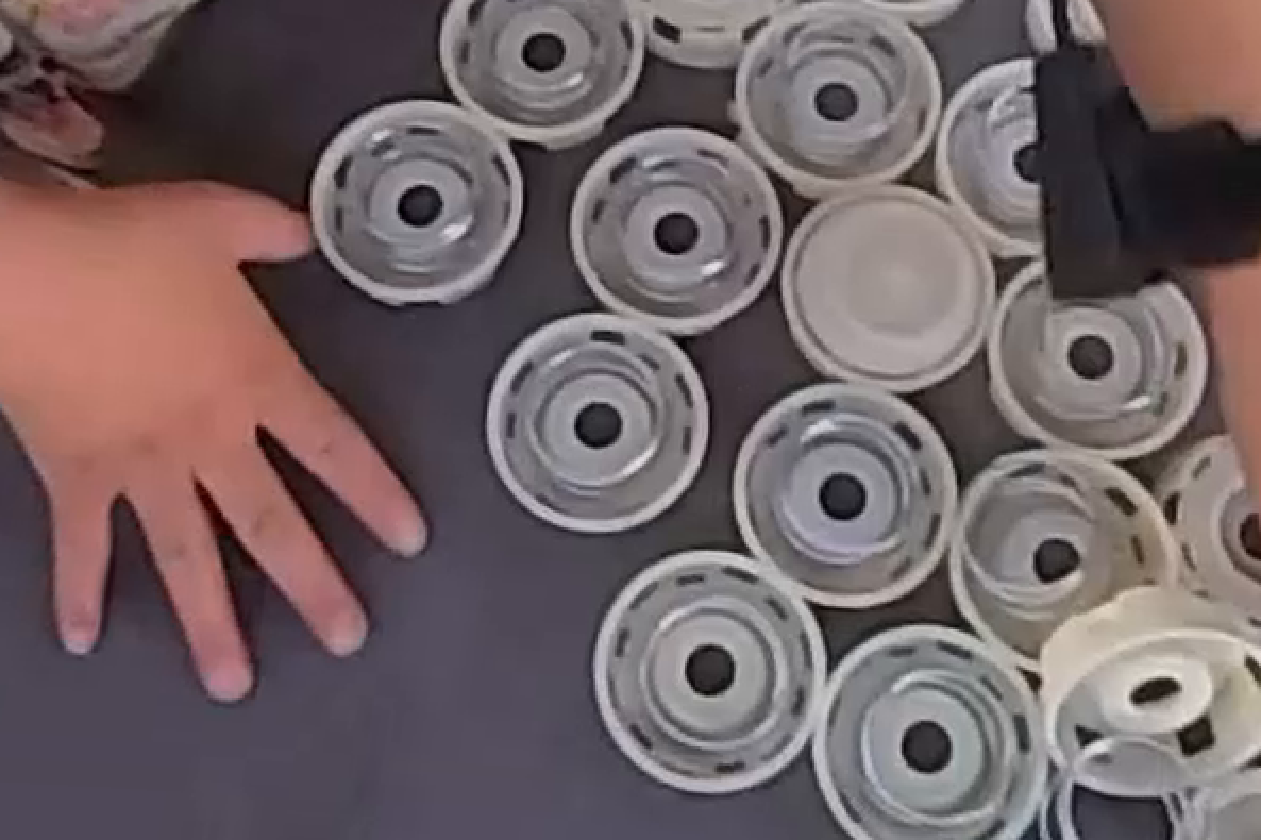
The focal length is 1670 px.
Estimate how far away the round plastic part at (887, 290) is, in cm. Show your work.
Endpoints: (780, 290), (996, 290)
Real size ≈ 6.3 cm
Size in pixels = 996 - 780 = 216 px
Distance from the camera = focal length · real size / size in pixels = 1670 · 6.3 / 216 = 48.7 cm
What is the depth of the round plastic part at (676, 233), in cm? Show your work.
Endpoints: (568, 229), (784, 229)
Real size ≈ 6.6 cm
Size in pixels = 784 - 568 = 216 px
Distance from the camera = focal length · real size / size in pixels = 1670 · 6.6 / 216 = 51.0 cm
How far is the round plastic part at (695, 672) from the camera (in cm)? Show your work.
Endpoints: (709, 551), (709, 794)
Real size ≈ 6.7 cm
Size in pixels = 794 - 551 = 243 px
Distance from the camera = focal length · real size / size in pixels = 1670 · 6.7 / 243 = 46.0 cm
